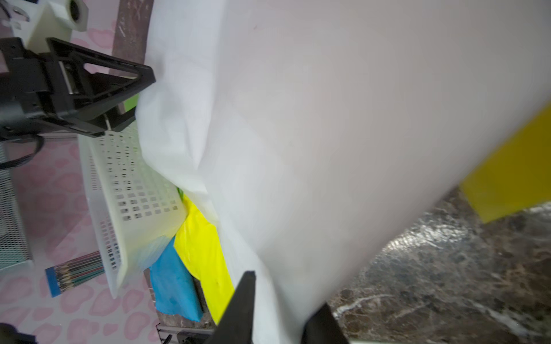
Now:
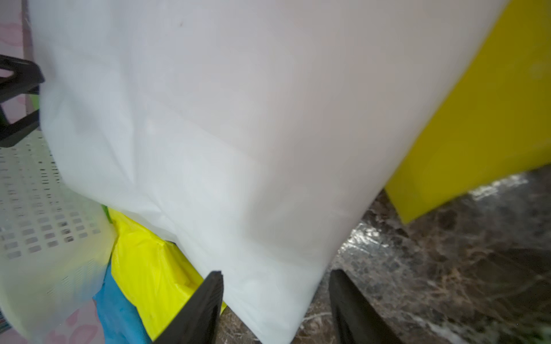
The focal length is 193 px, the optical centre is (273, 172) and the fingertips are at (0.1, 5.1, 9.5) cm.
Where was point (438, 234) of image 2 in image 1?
[507, 234]
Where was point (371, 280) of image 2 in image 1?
[435, 269]
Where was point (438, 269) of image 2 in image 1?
[504, 263]
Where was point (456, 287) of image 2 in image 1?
[519, 280]
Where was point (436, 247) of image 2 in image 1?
[504, 245]
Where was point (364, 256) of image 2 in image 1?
[430, 248]
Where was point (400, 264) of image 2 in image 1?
[466, 257]
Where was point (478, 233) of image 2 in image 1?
[546, 236]
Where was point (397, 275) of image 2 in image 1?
[462, 267]
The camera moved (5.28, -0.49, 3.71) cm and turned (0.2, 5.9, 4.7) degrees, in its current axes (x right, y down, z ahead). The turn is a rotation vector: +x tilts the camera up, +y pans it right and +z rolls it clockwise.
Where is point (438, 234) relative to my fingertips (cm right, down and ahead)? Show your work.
In image 1: (507, 234)
Lens distortion: small
Without the rotation = (507, 234) rotated by (-0.2, -5.9, -4.7) degrees = (467, 211)
Disparity in x = 467 - 438 = 29 px
Pixels from centre = 467 - 273 = 194 px
Depth = (focal length × move right - pixels from centre × move ahead) / disparity = (193 × 5.28 - 194 × 3.71) / 29 = (1019.04 - 719.74) / 29 = 299.3 / 29 = 10.3 cm
Right of the camera ≈ 8.9 cm
Down from the camera ≈ 3.1 cm
Offset = (right, down, depth) - fingertips = (8.9, 3.1, 10.3) - (0.1, 5.1, 9.5) = (8.8, -2.0, 0.8) cm
If I closed now, would that point be between the fingertips? no
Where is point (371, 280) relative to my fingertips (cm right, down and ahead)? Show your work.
In image 1: (435, 269)
Lens distortion: small
Without the rotation = (435, 269) rotated by (-0.2, -5.9, -4.7) degrees = (411, 251)
Disparity in x = 411 - 371 = 40 px
Pixels from centre = 411 - 273 = 138 px
Depth = (focal length × move right - pixels from centre × move ahead) / disparity = (193 × 5.28 - 138 × 3.71) / 40 = (1019.04 - 511.98) / 40 = 507.06 / 40 = 12.7 cm
Right of the camera ≈ 6.5 cm
Down from the camera ≈ 6.6 cm
Offset = (right, down, depth) - fingertips = (6.5, 6.6, 12.7) - (0.1, 5.1, 9.5) = (6.4, 1.5, 3.2) cm
If I closed now, would that point be between the fingertips? no
